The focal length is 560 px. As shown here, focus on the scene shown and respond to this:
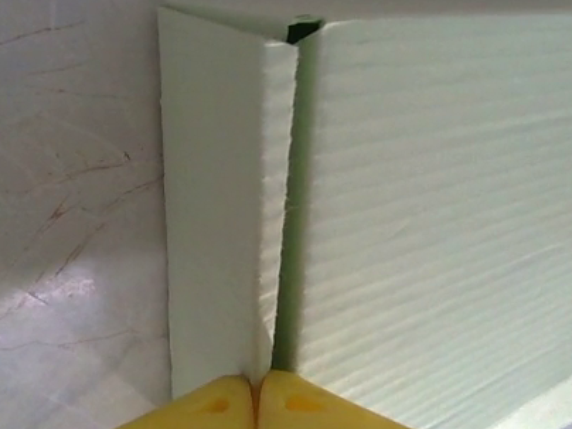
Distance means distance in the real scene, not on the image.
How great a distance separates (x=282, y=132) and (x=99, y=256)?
0.052 metres

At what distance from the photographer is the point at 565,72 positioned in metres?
0.108

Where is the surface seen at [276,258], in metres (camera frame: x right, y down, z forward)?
(-0.001, 0.007, 0.084)

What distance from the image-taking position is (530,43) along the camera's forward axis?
99mm

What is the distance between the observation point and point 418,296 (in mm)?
105

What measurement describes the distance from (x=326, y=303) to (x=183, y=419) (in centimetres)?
2.9

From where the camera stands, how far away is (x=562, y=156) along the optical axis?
0.118m

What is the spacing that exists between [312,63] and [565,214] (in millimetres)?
82

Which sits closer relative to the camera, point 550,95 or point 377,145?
point 377,145

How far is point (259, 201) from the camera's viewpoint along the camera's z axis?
3.12 inches

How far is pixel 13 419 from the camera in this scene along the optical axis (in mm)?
110

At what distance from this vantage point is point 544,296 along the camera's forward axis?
0.136 m

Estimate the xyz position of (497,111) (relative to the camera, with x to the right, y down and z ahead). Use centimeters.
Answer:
(3.7, -1.8, 10.0)

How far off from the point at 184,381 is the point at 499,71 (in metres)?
0.087

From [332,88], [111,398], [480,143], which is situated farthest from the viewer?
[111,398]

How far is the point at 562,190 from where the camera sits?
0.402ft

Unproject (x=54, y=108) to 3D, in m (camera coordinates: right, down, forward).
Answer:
(-0.040, -0.018, 0.092)

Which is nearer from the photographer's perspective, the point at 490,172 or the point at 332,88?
the point at 332,88

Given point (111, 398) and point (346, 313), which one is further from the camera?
point (111, 398)

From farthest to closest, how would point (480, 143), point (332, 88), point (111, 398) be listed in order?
point (111, 398) > point (480, 143) > point (332, 88)

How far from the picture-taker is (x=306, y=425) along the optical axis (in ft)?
0.242

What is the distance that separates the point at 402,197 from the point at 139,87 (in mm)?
51

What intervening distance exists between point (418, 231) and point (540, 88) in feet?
0.119
